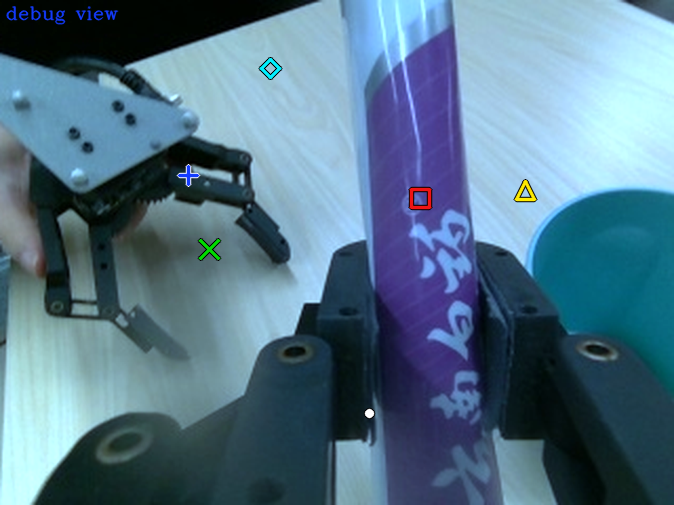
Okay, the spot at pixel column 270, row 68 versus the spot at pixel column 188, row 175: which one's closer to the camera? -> The spot at pixel column 188, row 175.
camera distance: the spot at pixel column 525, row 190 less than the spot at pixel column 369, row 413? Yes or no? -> No.
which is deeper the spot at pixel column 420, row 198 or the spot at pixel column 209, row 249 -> The spot at pixel column 209, row 249.
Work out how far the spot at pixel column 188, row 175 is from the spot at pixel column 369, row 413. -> 22.2 cm.
